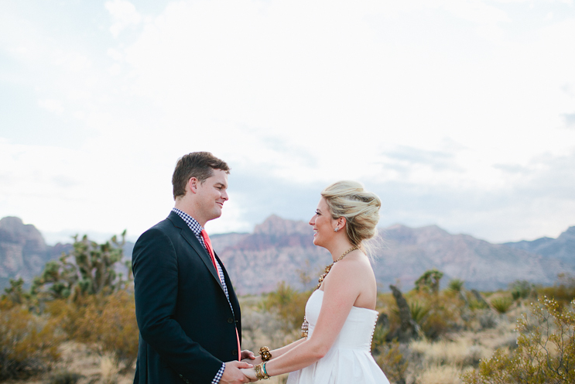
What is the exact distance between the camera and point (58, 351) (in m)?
8.43

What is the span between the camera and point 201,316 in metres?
2.49

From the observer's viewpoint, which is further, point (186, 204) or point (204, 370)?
point (186, 204)

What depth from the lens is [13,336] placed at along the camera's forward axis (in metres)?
7.64

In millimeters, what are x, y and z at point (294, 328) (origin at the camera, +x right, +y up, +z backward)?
(166, -3529, -10334)

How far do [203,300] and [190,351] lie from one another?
1.11ft

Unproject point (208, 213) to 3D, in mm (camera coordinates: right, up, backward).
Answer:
(-565, -156, -2849)

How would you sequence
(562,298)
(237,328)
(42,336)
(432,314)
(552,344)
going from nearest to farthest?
(237,328) < (552,344) < (42,336) < (432,314) < (562,298)

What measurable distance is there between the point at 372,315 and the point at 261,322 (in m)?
10.5

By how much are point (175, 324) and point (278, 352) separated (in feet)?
3.68

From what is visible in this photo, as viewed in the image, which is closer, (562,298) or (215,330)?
(215,330)

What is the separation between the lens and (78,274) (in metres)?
21.5

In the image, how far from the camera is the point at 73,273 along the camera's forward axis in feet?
68.6

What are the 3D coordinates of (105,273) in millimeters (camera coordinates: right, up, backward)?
(-8211, -3707, -17749)

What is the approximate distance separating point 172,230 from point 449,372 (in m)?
6.14

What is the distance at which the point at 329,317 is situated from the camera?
252 cm

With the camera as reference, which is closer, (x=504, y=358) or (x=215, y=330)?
(x=215, y=330)

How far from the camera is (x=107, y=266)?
1808 centimetres

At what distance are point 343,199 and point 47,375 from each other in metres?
7.69

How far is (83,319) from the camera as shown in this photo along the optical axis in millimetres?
9901

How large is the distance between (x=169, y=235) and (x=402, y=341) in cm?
951

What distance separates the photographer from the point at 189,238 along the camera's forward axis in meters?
2.63

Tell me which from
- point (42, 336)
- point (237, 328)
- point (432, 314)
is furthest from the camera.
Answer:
point (432, 314)
